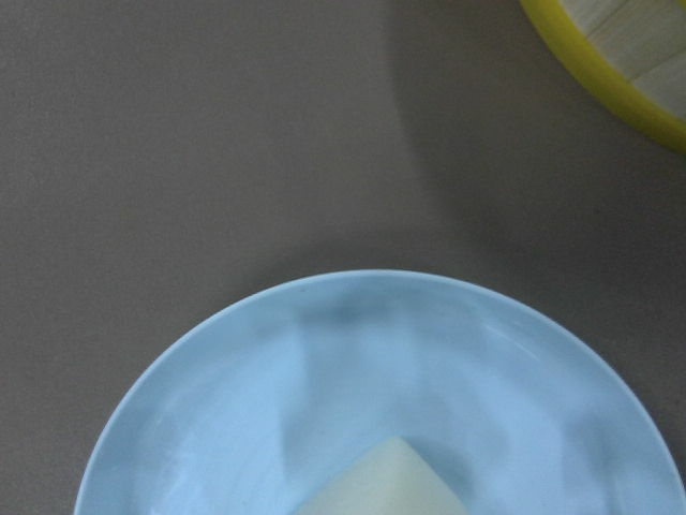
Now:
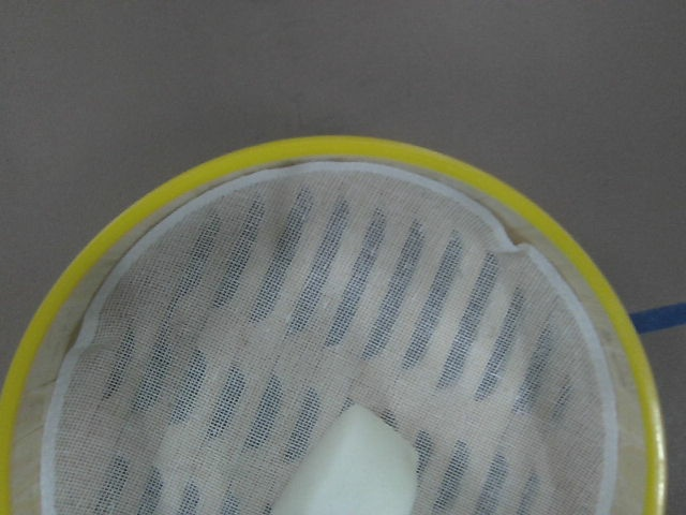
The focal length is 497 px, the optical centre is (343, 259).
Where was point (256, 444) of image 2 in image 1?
out of view
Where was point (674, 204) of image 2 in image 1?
out of view
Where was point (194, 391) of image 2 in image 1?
out of view
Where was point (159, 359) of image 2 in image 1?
out of view
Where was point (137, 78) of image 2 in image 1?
out of view
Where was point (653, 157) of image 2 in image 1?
out of view
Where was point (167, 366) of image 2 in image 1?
out of view
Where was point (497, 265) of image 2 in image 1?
out of view
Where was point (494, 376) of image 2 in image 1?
out of view
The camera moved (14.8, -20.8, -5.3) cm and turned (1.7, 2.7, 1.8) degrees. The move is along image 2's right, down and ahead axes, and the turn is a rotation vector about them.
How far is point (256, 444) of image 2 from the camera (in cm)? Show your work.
In image 1: out of view, so can't triangulate
Depth by eye ≈ 19.5 cm
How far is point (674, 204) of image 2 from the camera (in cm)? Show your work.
In image 1: out of view, so can't triangulate
Depth by eye ≈ 21.8 cm
